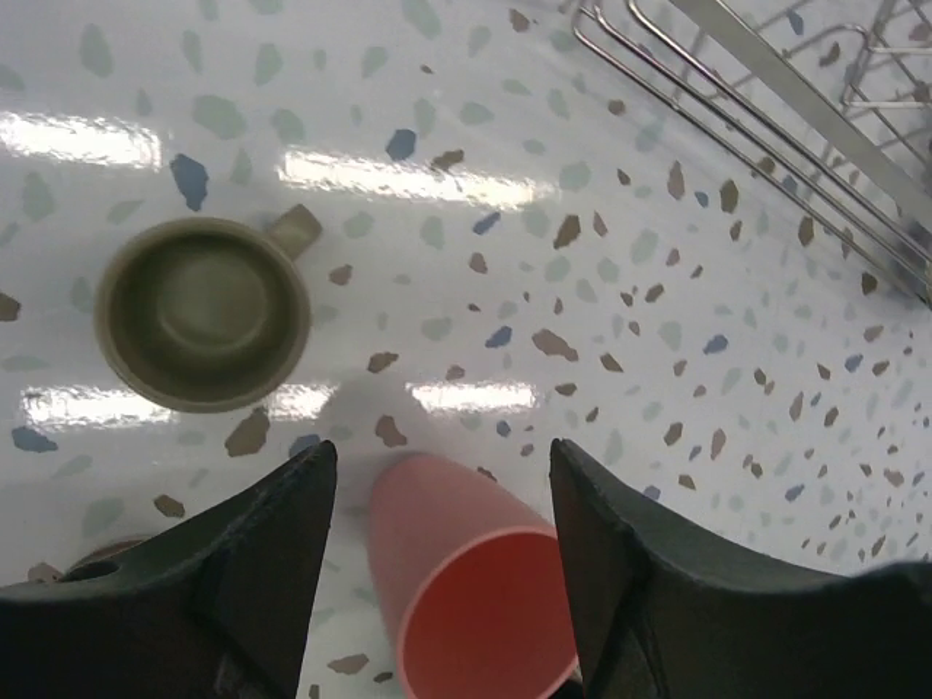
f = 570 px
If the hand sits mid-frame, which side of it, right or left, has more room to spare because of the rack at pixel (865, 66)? Left
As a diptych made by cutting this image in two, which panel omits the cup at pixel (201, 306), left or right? Right
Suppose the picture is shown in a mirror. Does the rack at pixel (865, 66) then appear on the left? Yes
